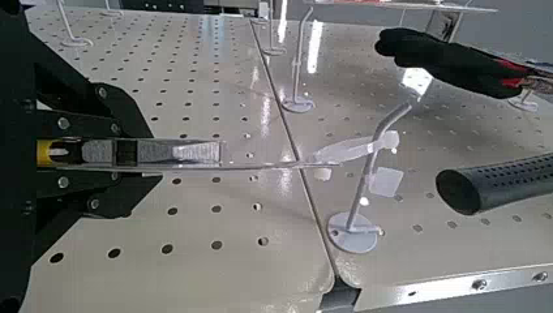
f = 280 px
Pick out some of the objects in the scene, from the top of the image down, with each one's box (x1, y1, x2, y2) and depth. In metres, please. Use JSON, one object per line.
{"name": "white metal stand", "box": [57, 0, 94, 47], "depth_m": 0.398}
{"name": "white metal stand", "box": [262, 0, 287, 56], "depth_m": 0.447}
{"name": "white metal stand", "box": [283, 7, 314, 113], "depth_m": 0.319}
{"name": "black glove", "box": [374, 29, 532, 99], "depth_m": 0.273}
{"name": "white metal stand", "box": [507, 90, 539, 112], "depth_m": 0.386}
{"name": "white metal stand", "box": [327, 103, 412, 254], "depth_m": 0.187}
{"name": "black perforated tube", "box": [436, 154, 553, 215], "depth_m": 0.124}
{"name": "white plastic piece", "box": [366, 167, 404, 198], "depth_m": 0.147}
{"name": "white plastic piece", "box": [327, 213, 382, 254], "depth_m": 0.188}

